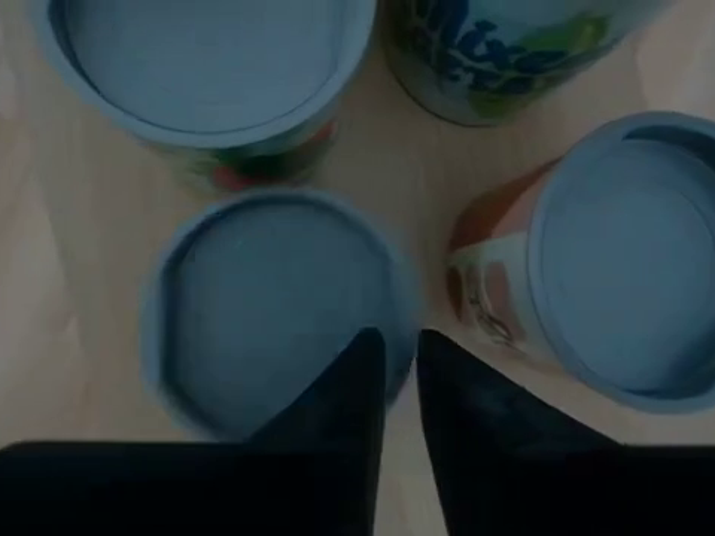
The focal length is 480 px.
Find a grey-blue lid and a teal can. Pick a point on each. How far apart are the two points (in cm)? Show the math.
Grey-blue lid: pixel (665, 261), depth ≈ 11.0 cm
Teal can: pixel (483, 52), depth ≈ 11.2 cm
Difference across the image ≈ 6.4 cm
Depth difference = 11.2 − 11.0 = 0.2 cm
Straight-line distance = √(difference across the image² + depth difference²) = √(6.4² + 0.2²) = 6.4 cm
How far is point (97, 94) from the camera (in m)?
0.086
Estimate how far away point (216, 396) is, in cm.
11.8
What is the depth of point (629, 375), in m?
0.104
